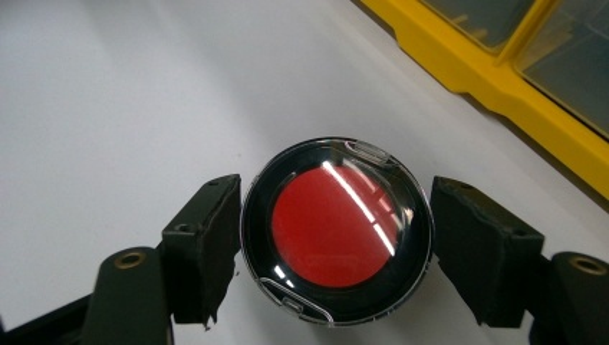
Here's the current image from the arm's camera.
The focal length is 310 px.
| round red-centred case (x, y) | (338, 232) |
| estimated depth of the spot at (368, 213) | 0.084 metres |
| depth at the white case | can't see any white case |
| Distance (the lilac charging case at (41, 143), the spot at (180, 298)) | not visible |
